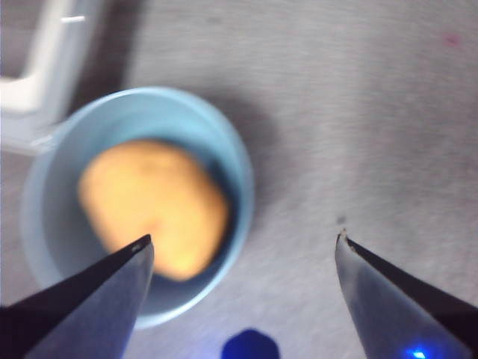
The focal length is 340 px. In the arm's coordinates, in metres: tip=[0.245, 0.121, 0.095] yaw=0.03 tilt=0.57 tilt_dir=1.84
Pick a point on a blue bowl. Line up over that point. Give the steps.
Blue bowl: at (62, 244)
Going straight down, the gripper lands at: (263, 242)
Offset right in the picture: about -0.113 m
Offset up in the picture: about -0.003 m
Picture right, in the arm's axes = (cos(yaw), sin(yaw)) = (cos(0.03), sin(0.03)) = (1.000, 0.030)
Picture up, in the arm's axes = (-sin(yaw), cos(yaw)) = (-0.030, 1.000)
Move = offset right * picture right + offset up * picture up = -0.113 * (1.000, 0.030) + (-0.003) * (-0.030, 1.000) = (-0.113, -0.006) m
Target = tip + move = (0.245, 0.121) + (-0.113, -0.006) = (0.132, 0.115) m
Length of the move = sqrt((-0.113)^2 + (-0.006)^2) = 0.113 m
Lined up to begin with (within 0.02 m)? 0.113 >= 0.02, so no
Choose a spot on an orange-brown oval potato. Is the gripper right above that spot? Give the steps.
Orange-brown oval potato: at (143, 187)
Going straight down, the gripper lands at: (263, 242)
Offset right in the picture: about -0.060 m
Offset up in the picture: about 0.028 m
Picture right, in the arm's axes = (cos(yaw), sin(yaw)) = (cos(0.03), sin(0.03)) = (1.000, 0.030)
Picture up, in the arm's axes = (-sin(yaw), cos(yaw)) = (-0.030, 1.000)
Move = offset right * picture right + offset up * picture up = -0.060 * (1.000, 0.030) + 0.028 * (-0.030, 1.000) = (-0.061, 0.026) m
Target = tip + move = (0.245, 0.121) + (-0.061, 0.026) = (0.184, 0.147) m
Length of the move = sqrt((-0.061)^2 + 0.026^2) = 0.066 m
Lined up (within 0.02 m)? 0.066 >= 0.02, so no
